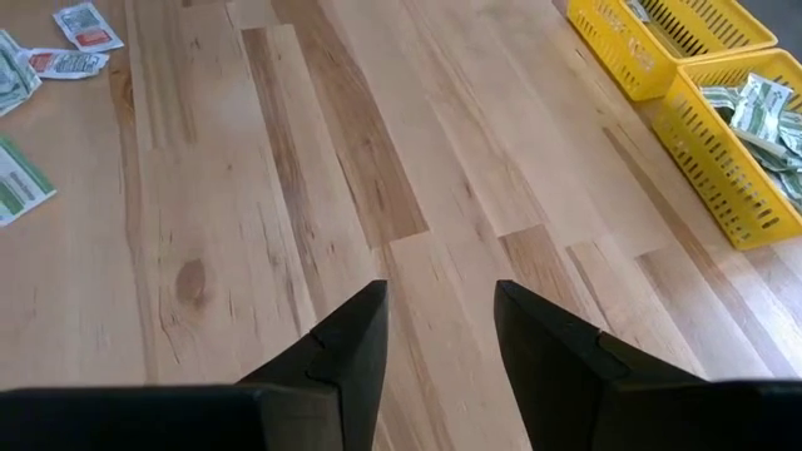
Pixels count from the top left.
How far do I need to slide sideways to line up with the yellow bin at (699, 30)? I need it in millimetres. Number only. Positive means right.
262
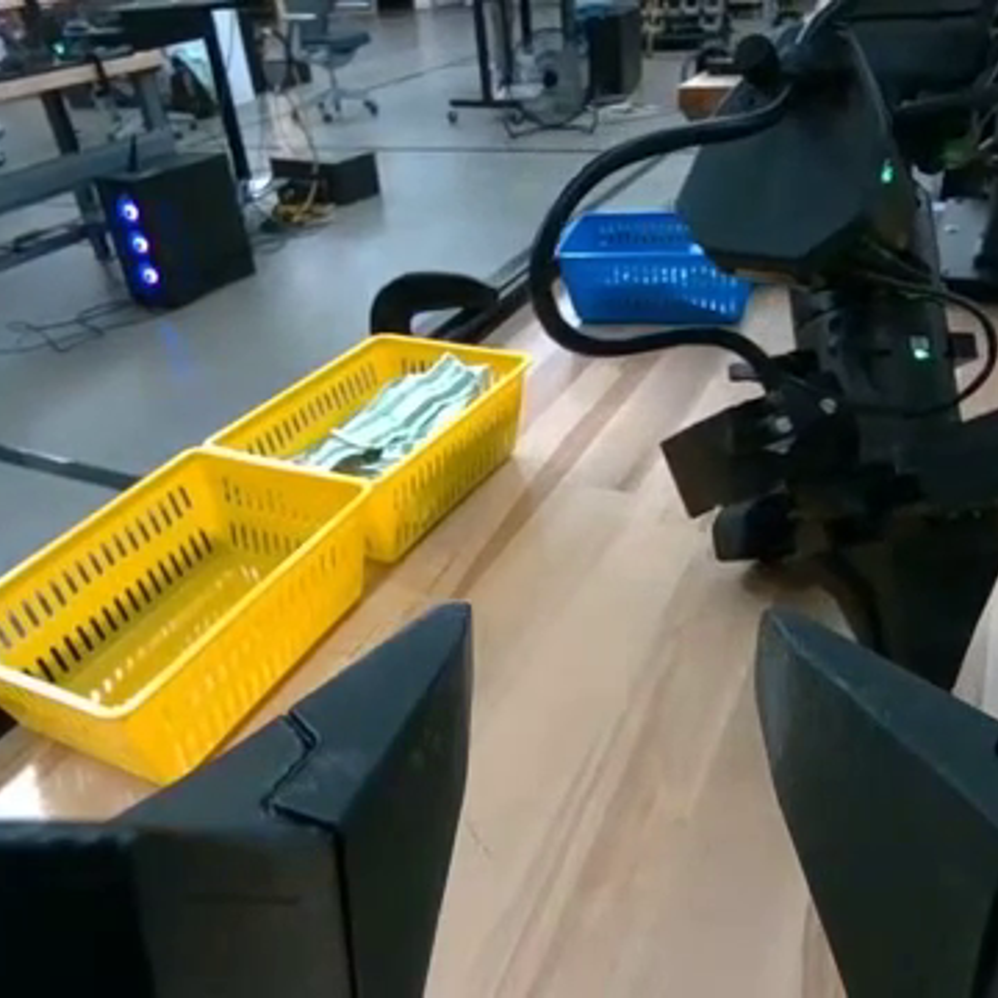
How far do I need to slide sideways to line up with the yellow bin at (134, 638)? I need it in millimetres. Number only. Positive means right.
-200
